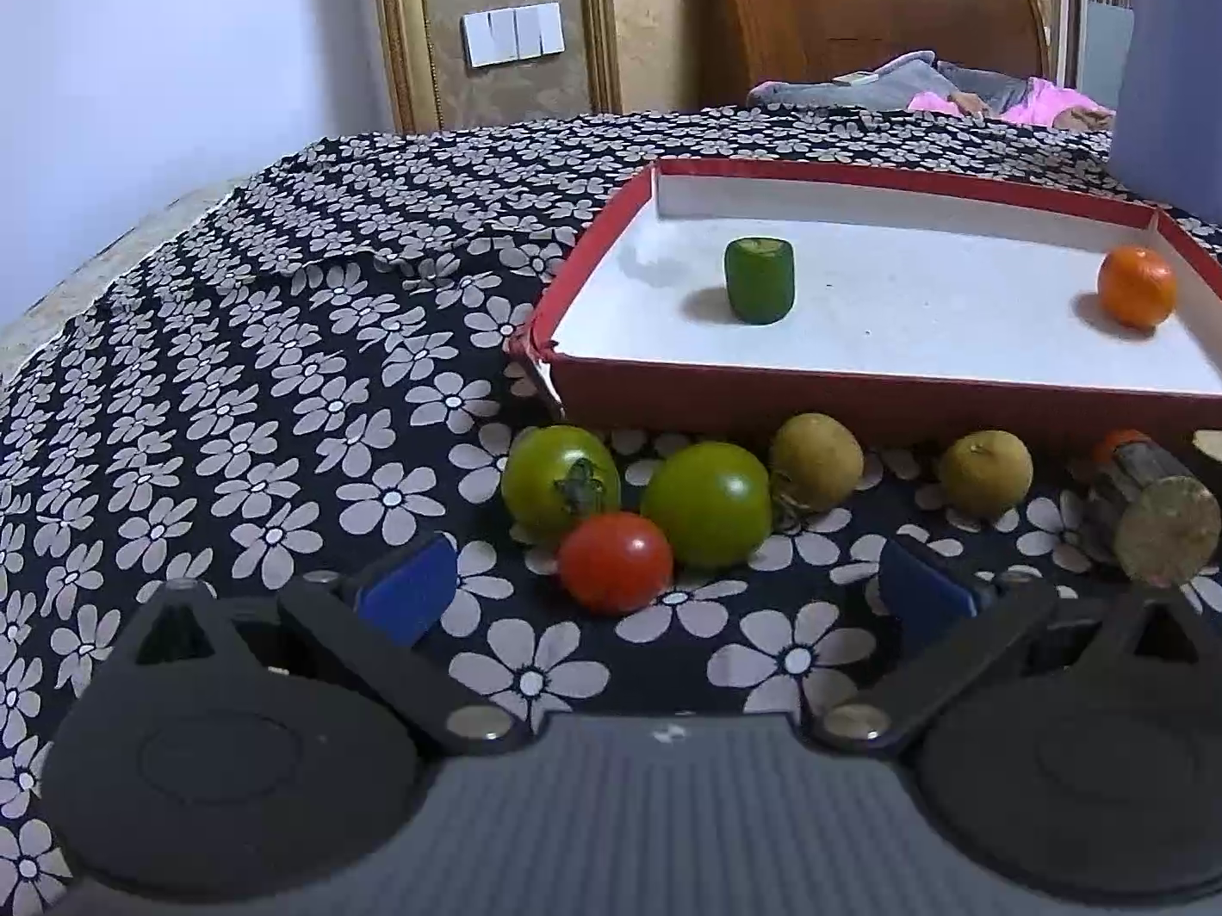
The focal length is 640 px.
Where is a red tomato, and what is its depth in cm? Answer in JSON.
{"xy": [614, 558], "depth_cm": 14.5}
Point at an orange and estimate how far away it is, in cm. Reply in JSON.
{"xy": [1136, 286], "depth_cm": 23.7}
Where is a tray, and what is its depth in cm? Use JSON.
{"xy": [945, 313], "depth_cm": 26.4}
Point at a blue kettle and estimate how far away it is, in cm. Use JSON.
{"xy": [1184, 146], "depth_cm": 38.6}
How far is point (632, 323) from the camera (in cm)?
26.7
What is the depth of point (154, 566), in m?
0.153
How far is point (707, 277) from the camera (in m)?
0.299
